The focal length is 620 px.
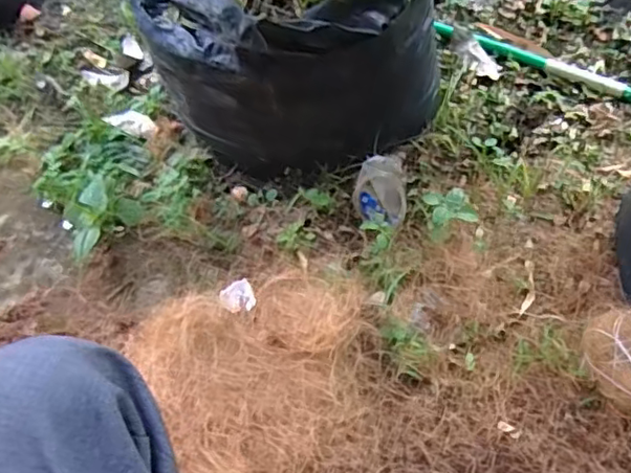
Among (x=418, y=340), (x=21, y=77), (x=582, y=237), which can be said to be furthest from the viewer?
(x=21, y=77)

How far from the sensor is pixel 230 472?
579 millimetres

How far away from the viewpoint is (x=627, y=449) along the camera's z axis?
0.599 metres

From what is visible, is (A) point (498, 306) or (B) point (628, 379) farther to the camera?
(A) point (498, 306)

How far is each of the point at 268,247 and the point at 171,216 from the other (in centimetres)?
13.6

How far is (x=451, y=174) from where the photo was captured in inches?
33.61

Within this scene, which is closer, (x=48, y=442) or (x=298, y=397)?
(x=48, y=442)

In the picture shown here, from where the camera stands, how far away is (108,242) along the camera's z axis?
818 millimetres

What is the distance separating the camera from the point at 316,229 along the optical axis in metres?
0.813

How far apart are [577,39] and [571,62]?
0.074 m

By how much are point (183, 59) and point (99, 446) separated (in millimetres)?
514

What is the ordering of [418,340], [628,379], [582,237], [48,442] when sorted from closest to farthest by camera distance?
[48,442], [628,379], [418,340], [582,237]

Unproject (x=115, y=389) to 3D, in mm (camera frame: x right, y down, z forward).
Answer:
(-103, 80, 329)

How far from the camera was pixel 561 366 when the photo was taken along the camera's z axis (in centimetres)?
66.3

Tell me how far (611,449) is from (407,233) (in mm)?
344

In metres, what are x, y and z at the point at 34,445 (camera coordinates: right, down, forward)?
(-0.134, 0.100, 0.307)

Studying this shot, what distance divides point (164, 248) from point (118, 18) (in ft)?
1.809

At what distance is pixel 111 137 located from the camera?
3.085ft

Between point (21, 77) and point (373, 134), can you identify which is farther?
point (21, 77)

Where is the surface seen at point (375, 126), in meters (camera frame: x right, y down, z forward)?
(0.081, -0.147, 0.818)

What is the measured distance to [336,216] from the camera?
821mm

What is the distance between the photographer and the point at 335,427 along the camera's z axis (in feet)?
2.014

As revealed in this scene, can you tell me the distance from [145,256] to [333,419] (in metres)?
0.335
